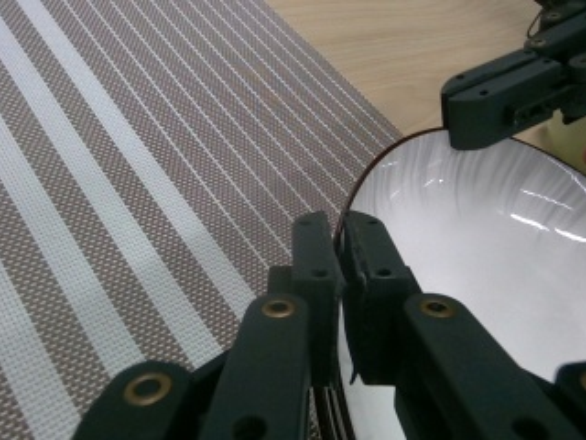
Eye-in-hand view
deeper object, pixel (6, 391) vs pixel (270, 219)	Pixel (270, 219).
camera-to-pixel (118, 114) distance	0.189 m.
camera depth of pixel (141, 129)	0.189 m.
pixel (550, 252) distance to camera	0.183 m.
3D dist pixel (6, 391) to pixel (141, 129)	0.119 m.
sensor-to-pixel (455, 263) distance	0.177 m.
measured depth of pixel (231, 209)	0.177 m.
